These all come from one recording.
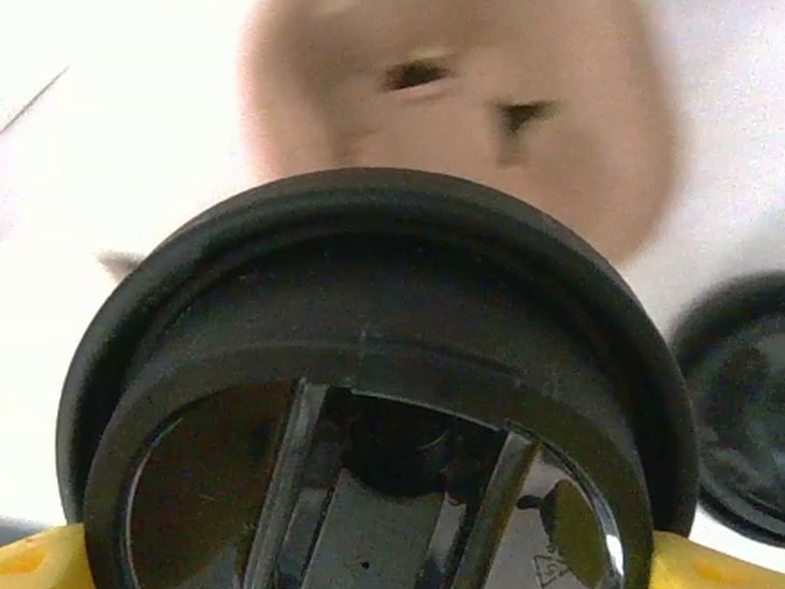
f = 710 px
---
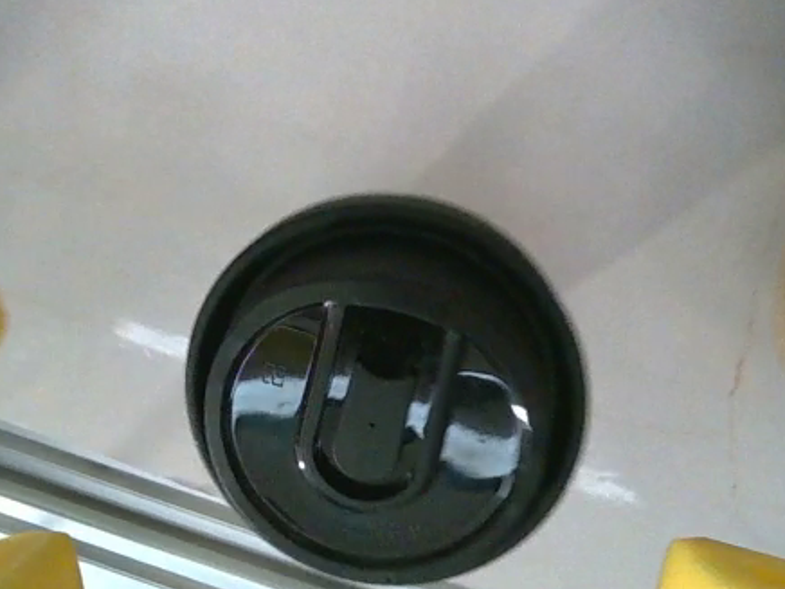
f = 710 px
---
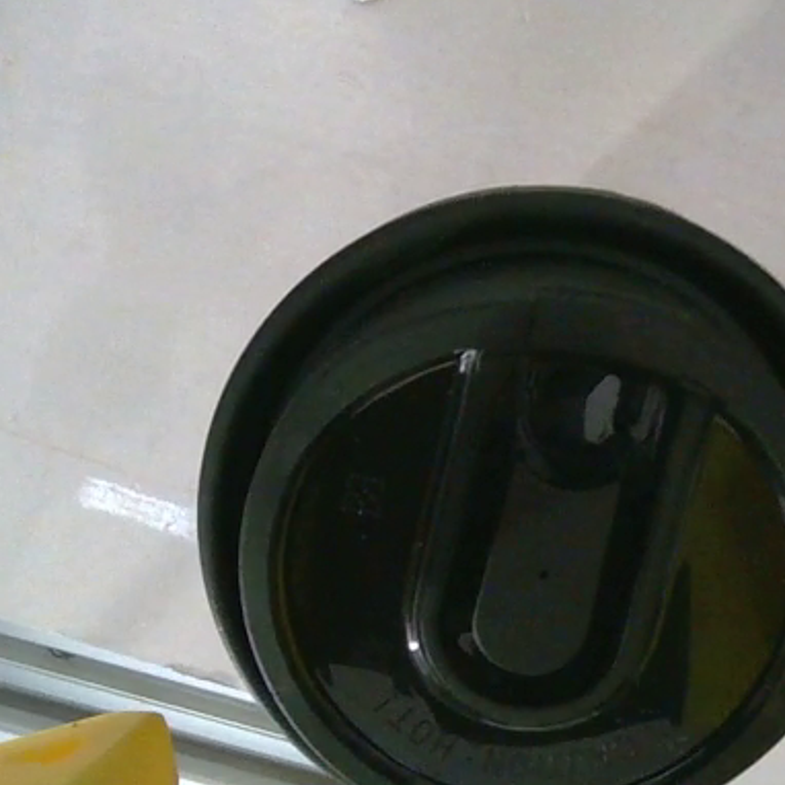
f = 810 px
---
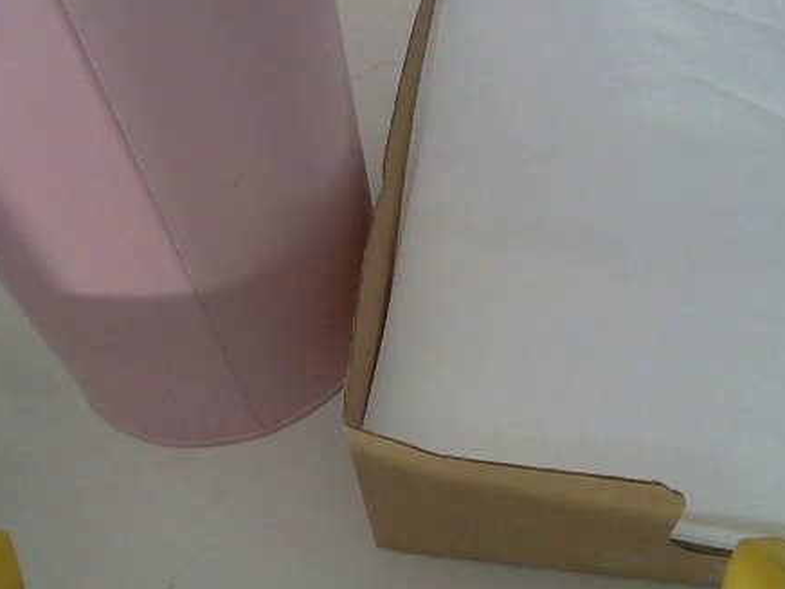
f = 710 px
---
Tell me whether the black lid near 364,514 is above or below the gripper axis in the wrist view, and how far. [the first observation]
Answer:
Up 1.4 centimetres.
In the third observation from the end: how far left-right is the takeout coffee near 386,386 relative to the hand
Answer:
Right 0.3 centimetres.
